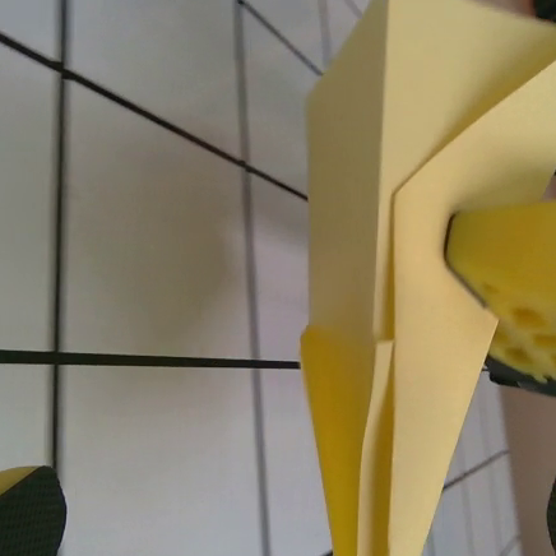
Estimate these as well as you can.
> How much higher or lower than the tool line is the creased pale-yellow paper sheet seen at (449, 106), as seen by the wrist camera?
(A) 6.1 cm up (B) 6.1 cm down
A
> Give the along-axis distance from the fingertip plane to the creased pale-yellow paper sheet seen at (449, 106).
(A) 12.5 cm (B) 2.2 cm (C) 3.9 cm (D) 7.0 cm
D
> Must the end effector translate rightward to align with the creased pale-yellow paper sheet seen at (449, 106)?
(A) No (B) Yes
B
